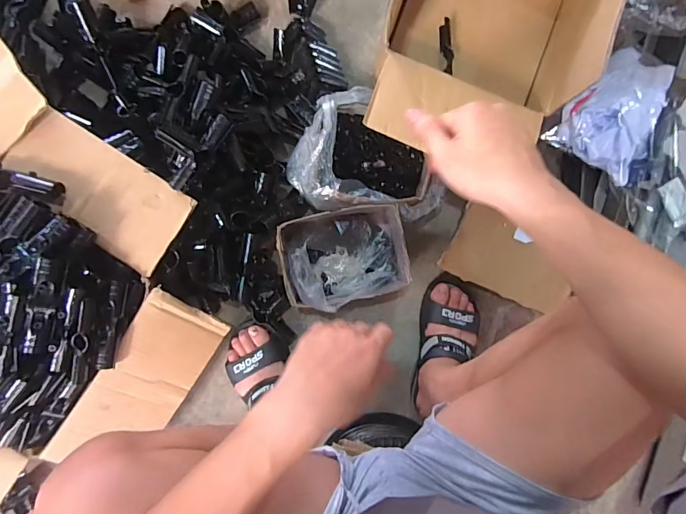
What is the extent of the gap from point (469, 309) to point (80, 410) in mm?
650

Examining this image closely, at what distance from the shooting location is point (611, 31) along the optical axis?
0.526 meters

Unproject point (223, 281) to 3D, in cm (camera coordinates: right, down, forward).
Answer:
(-19.7, 4.0, 68.8)

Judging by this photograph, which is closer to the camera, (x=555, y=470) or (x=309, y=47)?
(x=555, y=470)

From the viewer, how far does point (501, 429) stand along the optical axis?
46.6 cm

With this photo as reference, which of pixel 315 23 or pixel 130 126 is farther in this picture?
pixel 315 23

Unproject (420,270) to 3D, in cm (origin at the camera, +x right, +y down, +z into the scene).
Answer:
(14.8, 2.6, 80.0)

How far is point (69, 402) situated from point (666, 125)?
1015 millimetres

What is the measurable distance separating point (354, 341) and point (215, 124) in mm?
393

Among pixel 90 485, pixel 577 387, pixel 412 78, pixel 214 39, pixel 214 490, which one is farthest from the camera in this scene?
pixel 214 39

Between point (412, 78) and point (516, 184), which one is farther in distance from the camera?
point (412, 78)

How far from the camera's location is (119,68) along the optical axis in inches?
27.75

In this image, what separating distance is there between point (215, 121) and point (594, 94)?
0.605 metres

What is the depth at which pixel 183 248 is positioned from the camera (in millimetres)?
664

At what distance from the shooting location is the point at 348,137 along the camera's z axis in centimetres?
73.3

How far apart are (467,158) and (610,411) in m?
0.264

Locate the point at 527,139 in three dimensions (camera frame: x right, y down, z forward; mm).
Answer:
(159, -101, 359)

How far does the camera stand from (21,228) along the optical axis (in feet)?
1.806

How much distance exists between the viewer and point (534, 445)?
437mm

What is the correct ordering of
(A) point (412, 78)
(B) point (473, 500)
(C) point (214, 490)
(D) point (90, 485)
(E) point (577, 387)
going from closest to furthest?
1. (C) point (214, 490)
2. (D) point (90, 485)
3. (E) point (577, 387)
4. (B) point (473, 500)
5. (A) point (412, 78)

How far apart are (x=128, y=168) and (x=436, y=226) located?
53.2 centimetres

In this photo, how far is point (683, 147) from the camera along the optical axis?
2.242 feet

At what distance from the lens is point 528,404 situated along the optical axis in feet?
1.439
